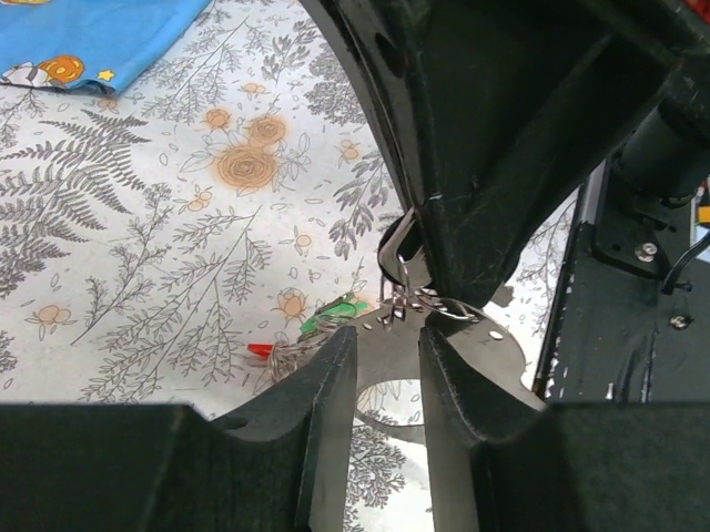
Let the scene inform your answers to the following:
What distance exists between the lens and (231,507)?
4.6cm

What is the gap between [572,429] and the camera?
0.108 ft

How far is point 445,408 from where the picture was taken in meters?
0.083

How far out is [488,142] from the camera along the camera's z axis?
0.106 metres

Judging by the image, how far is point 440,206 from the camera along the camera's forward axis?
0.110m

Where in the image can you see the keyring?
(391, 353)

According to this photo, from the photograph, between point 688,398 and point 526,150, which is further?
point 688,398

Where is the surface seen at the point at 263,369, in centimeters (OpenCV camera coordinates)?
(-5.0, 5.8, 27.1)

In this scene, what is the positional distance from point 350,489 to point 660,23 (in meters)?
0.229

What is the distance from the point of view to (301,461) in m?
0.061

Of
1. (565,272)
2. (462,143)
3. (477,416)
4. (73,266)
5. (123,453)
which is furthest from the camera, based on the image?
(565,272)

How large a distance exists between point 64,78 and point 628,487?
17.59 inches

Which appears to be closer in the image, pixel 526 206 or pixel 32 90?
pixel 526 206

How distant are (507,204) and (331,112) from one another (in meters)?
0.301

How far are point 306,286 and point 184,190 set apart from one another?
0.113 m

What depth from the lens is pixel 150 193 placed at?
33.2cm

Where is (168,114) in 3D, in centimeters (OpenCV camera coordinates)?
(-14.1, -11.5, 37.5)

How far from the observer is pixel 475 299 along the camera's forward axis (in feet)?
0.435
